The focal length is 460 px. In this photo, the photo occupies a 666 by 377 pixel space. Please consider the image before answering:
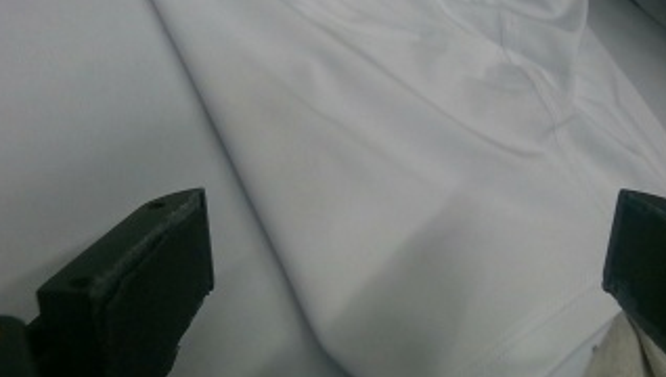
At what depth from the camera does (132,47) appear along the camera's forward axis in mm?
139

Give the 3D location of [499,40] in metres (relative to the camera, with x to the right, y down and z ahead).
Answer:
(0.073, -0.065, 0.193)

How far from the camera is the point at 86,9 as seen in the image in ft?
0.458

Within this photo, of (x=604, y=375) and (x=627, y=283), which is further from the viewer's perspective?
(x=604, y=375)

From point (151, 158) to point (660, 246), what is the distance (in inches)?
4.68

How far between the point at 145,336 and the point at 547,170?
5.94 inches

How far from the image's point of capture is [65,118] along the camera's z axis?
0.123 meters

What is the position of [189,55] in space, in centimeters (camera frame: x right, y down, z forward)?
(-4.4, -4.1, 14.2)

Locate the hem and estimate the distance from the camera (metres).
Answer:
(396, 118), 0.157 metres

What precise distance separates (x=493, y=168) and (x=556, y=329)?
0.189 ft

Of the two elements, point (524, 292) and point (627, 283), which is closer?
point (627, 283)

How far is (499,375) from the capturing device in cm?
12.6

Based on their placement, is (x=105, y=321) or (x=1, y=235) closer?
(x=105, y=321)

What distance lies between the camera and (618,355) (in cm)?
14.3

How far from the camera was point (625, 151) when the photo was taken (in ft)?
0.619

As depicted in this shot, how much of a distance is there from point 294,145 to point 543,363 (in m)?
0.099

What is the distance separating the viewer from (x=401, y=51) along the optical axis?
0.566ft

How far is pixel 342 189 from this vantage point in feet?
0.451
